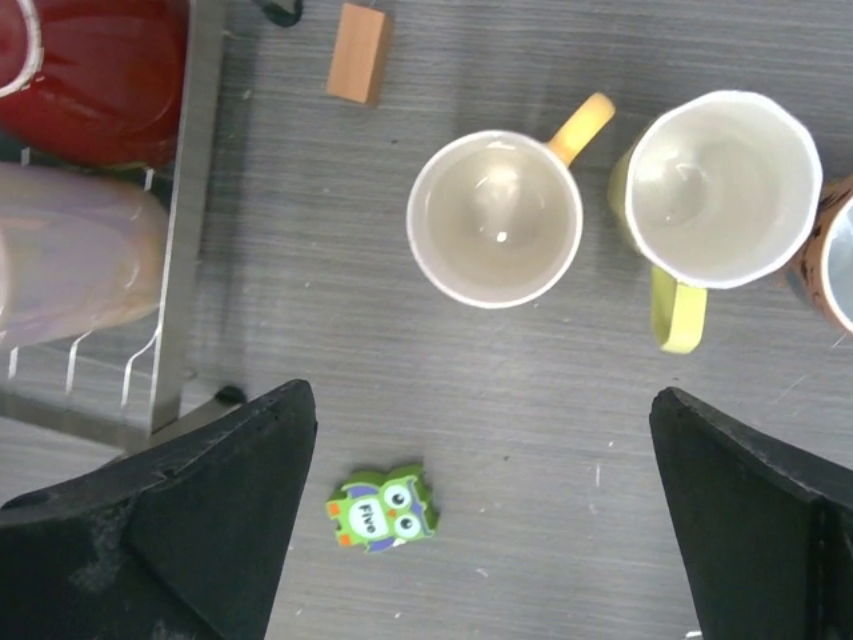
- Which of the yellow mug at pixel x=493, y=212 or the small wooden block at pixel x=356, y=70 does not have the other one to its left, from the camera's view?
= the small wooden block
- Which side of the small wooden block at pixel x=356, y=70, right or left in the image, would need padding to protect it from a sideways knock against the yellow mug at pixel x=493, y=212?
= right
